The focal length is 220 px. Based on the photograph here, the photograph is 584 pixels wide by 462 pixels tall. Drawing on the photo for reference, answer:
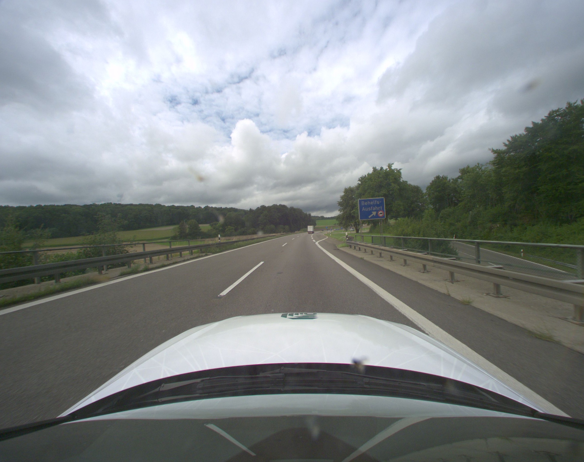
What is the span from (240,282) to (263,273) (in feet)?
4.89

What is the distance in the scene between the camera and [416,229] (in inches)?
704

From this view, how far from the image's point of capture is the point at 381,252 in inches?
444

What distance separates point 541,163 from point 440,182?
128ft

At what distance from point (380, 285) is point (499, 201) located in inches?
2076

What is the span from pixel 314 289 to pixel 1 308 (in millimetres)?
6598

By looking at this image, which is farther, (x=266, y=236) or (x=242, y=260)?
(x=266, y=236)

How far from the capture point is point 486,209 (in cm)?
4480

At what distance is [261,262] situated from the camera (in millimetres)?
10584

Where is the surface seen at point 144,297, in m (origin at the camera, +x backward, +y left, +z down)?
(-5.18, 3.60, 1.58)

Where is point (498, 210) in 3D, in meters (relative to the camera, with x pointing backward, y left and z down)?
(-38.84, -35.91, -3.41)

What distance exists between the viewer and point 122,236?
12039 millimetres

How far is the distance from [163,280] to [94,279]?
74.1 inches

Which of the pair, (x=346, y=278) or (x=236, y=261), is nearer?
(x=346, y=278)

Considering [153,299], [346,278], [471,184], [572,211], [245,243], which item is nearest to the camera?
[153,299]

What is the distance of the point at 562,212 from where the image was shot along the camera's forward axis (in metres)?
28.5

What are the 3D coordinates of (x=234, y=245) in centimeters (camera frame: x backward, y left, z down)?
(-2126, 603, 155)

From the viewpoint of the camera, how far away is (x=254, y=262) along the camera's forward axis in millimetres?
10833

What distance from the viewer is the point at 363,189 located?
45573mm

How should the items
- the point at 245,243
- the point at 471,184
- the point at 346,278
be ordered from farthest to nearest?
the point at 471,184 → the point at 245,243 → the point at 346,278

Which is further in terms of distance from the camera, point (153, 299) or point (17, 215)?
point (17, 215)

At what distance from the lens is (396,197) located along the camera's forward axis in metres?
41.7

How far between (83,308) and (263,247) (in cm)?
1733
